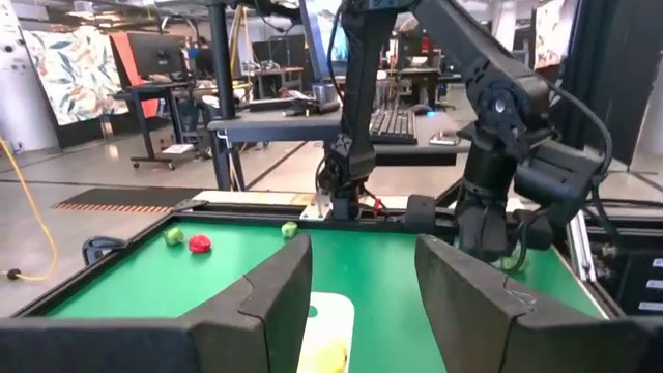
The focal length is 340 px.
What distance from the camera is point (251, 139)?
1.031 meters

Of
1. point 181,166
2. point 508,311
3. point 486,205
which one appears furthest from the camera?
point 181,166

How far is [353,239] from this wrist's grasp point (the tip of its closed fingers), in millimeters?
506

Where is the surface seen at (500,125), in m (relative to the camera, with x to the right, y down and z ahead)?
(0.177, -0.068, 0.356)

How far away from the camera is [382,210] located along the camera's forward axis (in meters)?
0.664

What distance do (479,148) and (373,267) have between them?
244mm

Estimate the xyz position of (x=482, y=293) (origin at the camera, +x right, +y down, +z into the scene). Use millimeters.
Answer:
(30, 21, 67)

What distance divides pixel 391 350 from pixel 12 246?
3329 mm

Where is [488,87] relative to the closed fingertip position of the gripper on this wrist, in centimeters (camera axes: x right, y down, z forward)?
(15.3, -12.7, 24.5)

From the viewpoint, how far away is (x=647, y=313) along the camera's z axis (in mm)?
579

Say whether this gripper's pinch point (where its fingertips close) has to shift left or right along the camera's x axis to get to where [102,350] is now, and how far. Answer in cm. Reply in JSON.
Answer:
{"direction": "left", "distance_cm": 3.5}

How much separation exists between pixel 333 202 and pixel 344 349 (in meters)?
0.348

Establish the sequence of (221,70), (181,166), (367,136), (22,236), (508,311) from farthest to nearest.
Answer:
(181,166), (22,236), (221,70), (367,136), (508,311)

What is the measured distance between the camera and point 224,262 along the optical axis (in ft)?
1.826

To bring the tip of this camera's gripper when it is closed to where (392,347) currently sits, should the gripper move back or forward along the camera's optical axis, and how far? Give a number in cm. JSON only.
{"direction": "forward", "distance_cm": 26.4}

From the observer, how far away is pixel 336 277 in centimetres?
50.7

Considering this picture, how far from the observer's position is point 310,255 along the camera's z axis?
97mm

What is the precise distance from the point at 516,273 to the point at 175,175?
3.974 m

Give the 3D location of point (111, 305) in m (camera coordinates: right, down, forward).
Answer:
(-0.314, 0.163, 0.468)

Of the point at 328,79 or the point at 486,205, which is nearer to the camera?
the point at 486,205

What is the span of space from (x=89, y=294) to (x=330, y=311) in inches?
15.44

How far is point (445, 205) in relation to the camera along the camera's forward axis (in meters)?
0.616

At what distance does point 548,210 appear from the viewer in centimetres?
35.6

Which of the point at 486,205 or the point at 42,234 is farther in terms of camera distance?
the point at 42,234

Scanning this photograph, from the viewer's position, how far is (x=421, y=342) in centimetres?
37.8

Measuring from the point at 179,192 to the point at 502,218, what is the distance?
3.433 meters
